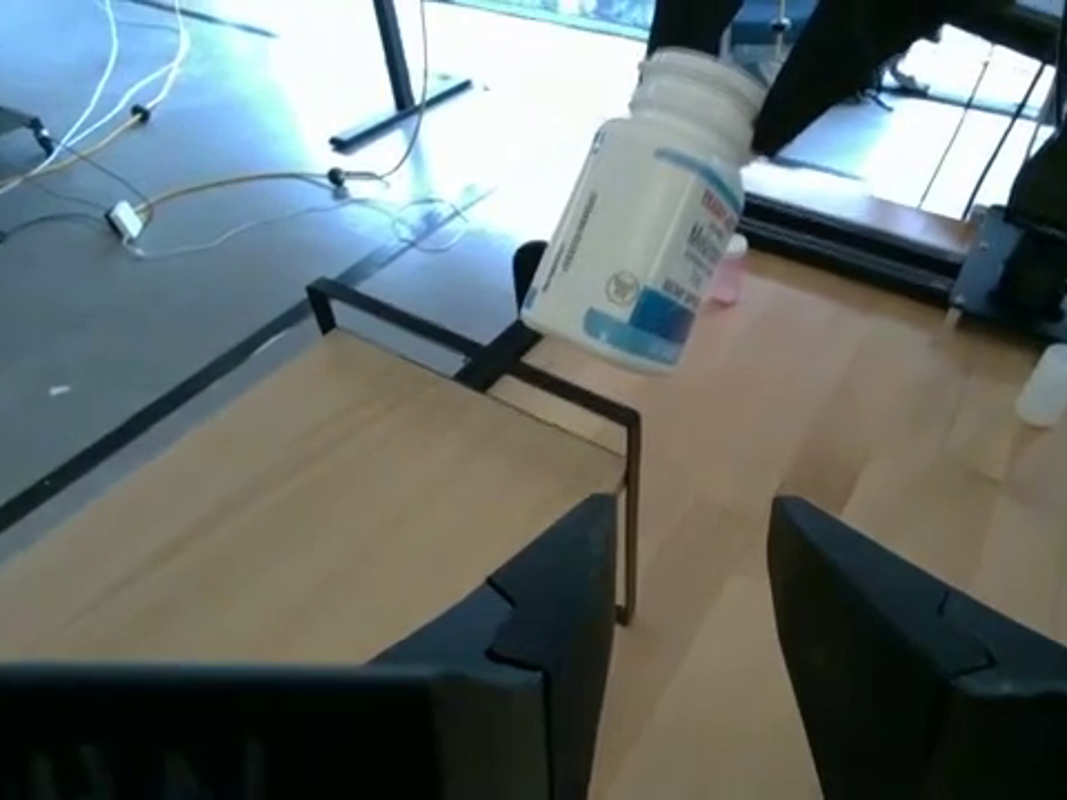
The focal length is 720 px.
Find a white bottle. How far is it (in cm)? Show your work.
Location: (616, 296)
Opposite edges: (592, 351), (717, 61)
Span in the image = sqrt((717 - 592)^2 + (351 - 61)^2) = 316 px
Real span: about 8.7 cm
Distance = focal length * real span / span in the image = 720 * 8.7 / 316 = 19.8 cm
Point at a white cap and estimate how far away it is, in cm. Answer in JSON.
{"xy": [1056, 378], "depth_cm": 54.9}
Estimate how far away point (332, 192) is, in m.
2.221
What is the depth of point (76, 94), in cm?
253.9
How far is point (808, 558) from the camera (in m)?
0.087
